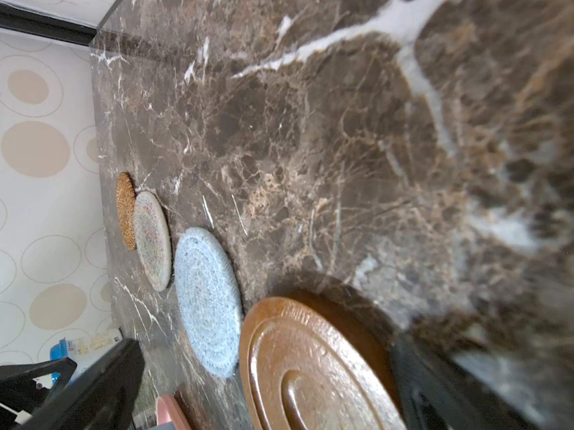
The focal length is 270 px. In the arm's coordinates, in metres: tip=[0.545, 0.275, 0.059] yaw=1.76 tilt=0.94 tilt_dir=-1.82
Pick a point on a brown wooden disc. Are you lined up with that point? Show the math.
Brown wooden disc: at (314, 367)
Going straight down, the gripper lands at: (316, 322)
Gap right in the image ~ -0.002 m
Gap up in the image ~ -0.021 m
Image right, in the arm's axes = (cos(yaw), sin(yaw)) = (cos(1.76), sin(1.76)) = (-0.188, 0.982)
Image up, in the arm's axes = (-sin(yaw), cos(yaw)) = (-0.982, -0.188)
Move = gap right * image right + gap up * image up = -0.002 * (-0.188, 0.982) + (-0.021) * (-0.982, -0.188) = (0.021, 0.002) m
Target = tip + move = (0.545, 0.275) + (0.021, 0.002) = (0.566, 0.277) m
Distance to move = sqrt(0.021**2 + 0.002**2) = 0.021 m
Lined up (within 0.02 m)? 0.021 >= 0.02, so no
